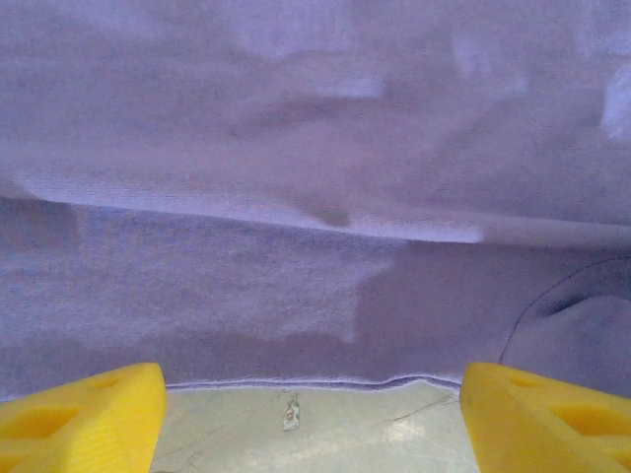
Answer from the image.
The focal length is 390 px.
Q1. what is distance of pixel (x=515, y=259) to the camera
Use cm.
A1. It's roughly 14.5 centimetres from the lens.

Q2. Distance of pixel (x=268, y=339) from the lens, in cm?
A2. Estimated at 12.0 centimetres.

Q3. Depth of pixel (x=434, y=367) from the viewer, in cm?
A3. Roughly 13.3 centimetres from the viewpoint.

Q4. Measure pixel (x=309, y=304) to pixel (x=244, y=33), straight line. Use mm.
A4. They're about 91 millimetres apart.

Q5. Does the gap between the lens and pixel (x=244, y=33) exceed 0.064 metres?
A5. Yes.

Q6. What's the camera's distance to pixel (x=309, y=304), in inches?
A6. 4.9 inches.

